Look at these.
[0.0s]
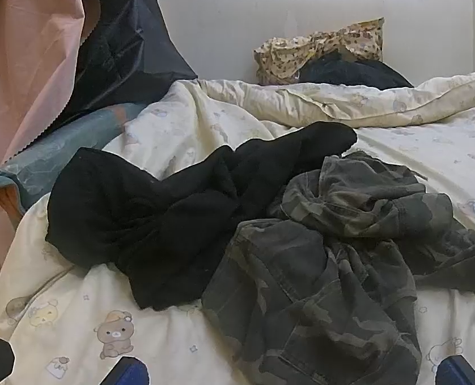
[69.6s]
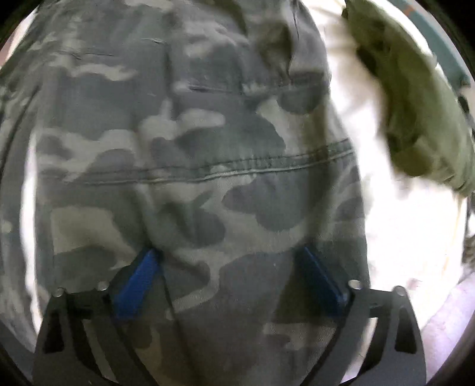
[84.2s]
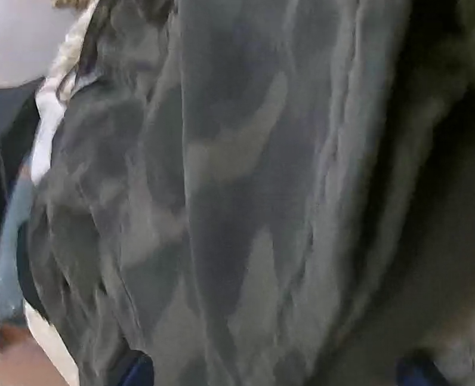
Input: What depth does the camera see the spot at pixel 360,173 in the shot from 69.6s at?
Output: Its depth is about 9.9 centimetres.
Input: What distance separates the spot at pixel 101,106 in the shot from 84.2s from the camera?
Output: About 39.4 centimetres from the camera.
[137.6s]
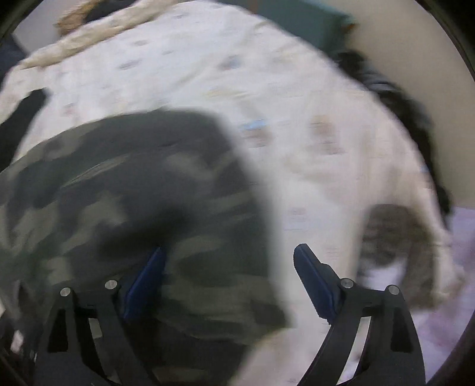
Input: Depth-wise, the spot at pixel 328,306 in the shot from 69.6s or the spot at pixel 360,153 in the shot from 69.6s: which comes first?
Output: That's the spot at pixel 328,306 in the shot from 69.6s.
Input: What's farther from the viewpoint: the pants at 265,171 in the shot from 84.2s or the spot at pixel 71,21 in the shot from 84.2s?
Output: It would be the spot at pixel 71,21 in the shot from 84.2s.
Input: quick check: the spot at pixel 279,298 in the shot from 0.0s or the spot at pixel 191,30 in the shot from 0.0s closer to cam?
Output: The spot at pixel 279,298 in the shot from 0.0s is in front.
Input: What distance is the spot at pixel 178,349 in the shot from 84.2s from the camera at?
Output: I'd say 17.0 centimetres.
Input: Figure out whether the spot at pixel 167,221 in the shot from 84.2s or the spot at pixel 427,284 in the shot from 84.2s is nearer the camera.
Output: the spot at pixel 427,284 in the shot from 84.2s
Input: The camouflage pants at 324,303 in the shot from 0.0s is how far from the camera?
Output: Roughly 32.3 centimetres.
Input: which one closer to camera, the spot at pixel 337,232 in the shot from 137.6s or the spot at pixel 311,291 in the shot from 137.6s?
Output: The spot at pixel 311,291 in the shot from 137.6s is in front.
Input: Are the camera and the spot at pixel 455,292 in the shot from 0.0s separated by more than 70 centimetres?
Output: no
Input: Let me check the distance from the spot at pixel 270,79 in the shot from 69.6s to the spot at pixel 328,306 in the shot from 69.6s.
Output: Roughly 13.6 centimetres.
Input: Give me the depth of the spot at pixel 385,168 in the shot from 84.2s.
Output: 7.5 centimetres or so.
